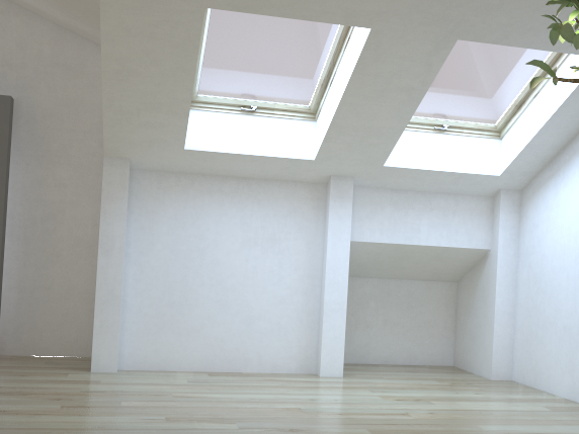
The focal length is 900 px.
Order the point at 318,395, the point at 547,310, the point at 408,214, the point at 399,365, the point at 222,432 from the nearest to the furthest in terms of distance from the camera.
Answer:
1. the point at 222,432
2. the point at 318,395
3. the point at 547,310
4. the point at 408,214
5. the point at 399,365

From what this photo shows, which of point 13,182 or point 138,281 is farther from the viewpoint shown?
point 13,182

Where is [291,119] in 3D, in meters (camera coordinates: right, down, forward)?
(0.02, -0.79, 7.41)

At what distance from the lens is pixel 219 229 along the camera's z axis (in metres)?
7.68

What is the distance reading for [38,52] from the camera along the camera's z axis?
8331mm

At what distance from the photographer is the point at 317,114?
736cm

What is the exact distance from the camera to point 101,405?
19.0 feet

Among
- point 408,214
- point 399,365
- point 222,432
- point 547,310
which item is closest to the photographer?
point 222,432

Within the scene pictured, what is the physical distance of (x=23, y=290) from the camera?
8236mm

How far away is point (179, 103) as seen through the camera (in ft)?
21.8

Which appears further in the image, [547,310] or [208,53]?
[547,310]

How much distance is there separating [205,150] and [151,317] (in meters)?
1.47

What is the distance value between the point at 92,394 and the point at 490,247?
149 inches

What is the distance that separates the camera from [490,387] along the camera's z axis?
24.0 ft

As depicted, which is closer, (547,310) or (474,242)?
(547,310)

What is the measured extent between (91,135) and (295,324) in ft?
8.34

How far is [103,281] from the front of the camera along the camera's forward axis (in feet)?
24.1

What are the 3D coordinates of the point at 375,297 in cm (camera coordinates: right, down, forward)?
(84, 79, 874)

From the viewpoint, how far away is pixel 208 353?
25.0ft

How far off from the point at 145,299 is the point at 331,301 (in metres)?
1.54

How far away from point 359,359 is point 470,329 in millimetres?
1116

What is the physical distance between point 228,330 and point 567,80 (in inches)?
240

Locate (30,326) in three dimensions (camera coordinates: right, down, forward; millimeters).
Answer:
(-2276, 975, 8230)
